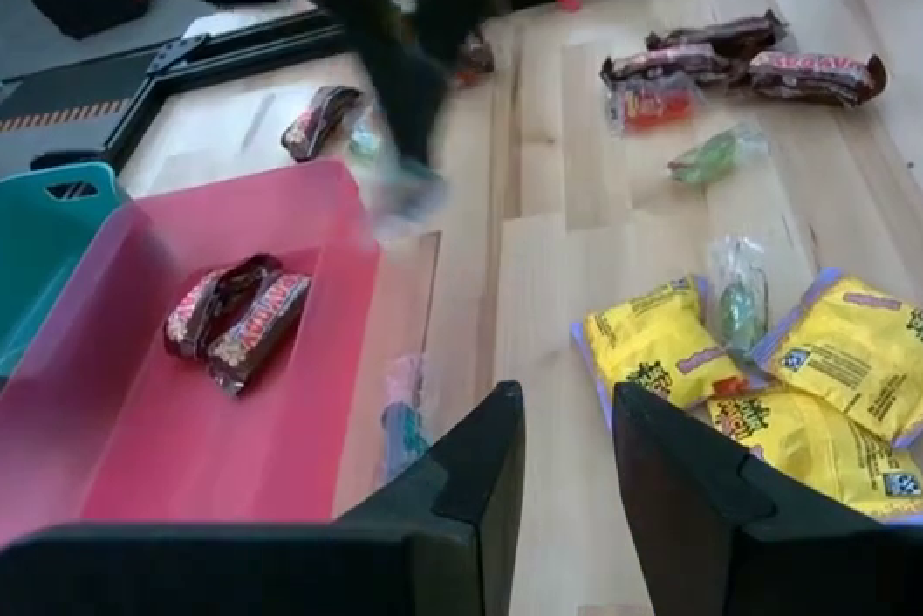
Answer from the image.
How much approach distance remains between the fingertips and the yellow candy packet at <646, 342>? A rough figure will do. 17 cm
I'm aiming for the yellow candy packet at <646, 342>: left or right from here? Right
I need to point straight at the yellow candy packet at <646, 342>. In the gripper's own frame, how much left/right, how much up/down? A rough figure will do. Right: 5 cm, then down: 6 cm
